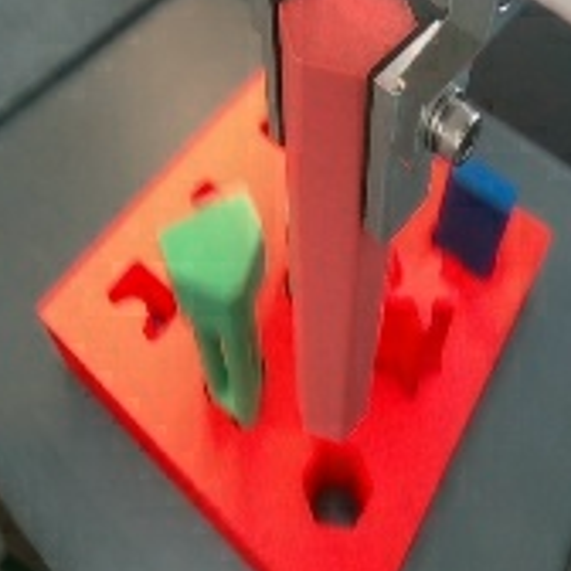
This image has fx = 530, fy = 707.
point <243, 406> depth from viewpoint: 27.2cm
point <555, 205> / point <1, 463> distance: 41.5cm
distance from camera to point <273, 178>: 36.0cm
